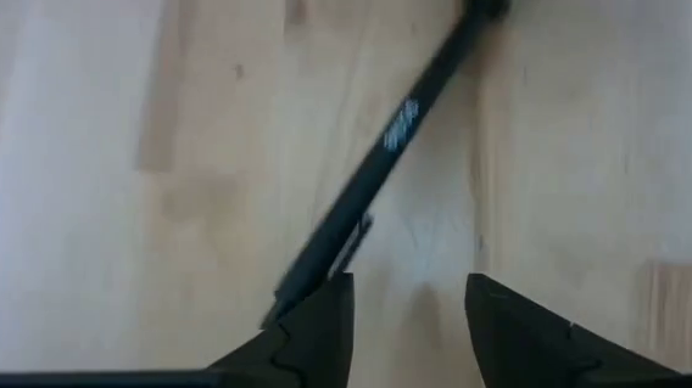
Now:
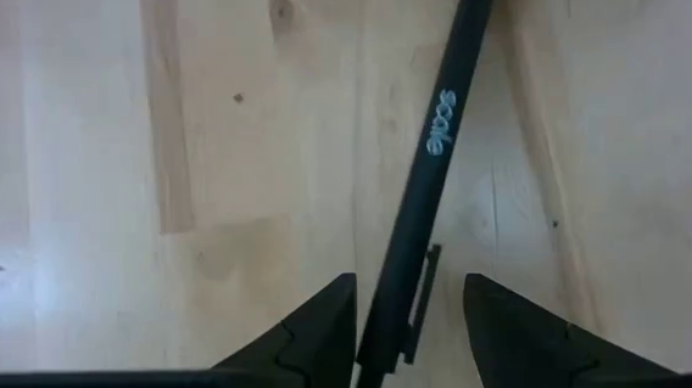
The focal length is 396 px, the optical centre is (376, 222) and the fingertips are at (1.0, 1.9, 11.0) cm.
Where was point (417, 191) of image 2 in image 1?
[366, 176]
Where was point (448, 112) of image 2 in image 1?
[409, 117]
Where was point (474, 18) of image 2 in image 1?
[452, 53]
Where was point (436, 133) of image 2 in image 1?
[395, 130]
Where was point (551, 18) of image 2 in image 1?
[510, 85]
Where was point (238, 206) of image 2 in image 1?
[214, 161]
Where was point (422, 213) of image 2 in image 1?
[366, 192]
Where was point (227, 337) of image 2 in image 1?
[175, 288]
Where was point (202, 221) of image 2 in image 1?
[178, 167]
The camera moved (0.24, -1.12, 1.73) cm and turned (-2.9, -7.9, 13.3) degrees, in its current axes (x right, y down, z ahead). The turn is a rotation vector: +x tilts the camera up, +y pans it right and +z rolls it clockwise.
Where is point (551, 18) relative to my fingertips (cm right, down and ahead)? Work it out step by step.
Same point in image 1: (510, 85)
Lens distortion: small, but the point shifts too little to triangulate reliably
Depth ≈ 12.1 cm
Right of the camera = (x − centre x) × depth / focal length = (551 − 376) × 12.1 / 396 = 5.3 cm
Down from the camera = (y − centre y) × depth / focal length = (18 − 222) × 12.1 / 396 = -6.2 cm
Offset = (right, down, depth) − fingertips = (5.3, -6.2, 12.1) − (1.0, 1.9, 11.0) = (4.3, -8.1, 1.1) cm
Between the fingers? no
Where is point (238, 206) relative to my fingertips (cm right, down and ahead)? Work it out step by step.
Same point in image 1: (214, 161)
Lens distortion: small
With the camera's turn undone = (214, 161) rotated by (2.9, 7.9, -13.3) degrees = (262, 175)
Parallax in y = 175 − 206 = -31 px
Pixels from centre = 175 − 222 = -47 px
Depth = (focal length × move down − pixels from centre × move ahead) / parallax = (396 × (-1.12) − (-47) × 1.73) / (-31) = (-443.52 − (-81.31)) / (-31) = -362.21 / (-31) = 11.7 cm
Right of the camera = (x − centre x) × depth / focal length = (238 − 376) × 11.7 / 396 = -4.1 cm
Down from the camera = (y − centre y) × depth / focal length = (206 − 222) × 11.7 / 396 = -0.5 cm
Offset = (right, down, depth) − fingertips = (-4.1, -0.5, 11.7) − (1.0, 1.9, 11.0) = (-5.1, -2.4, 0.7) cm
Between the fingers? no
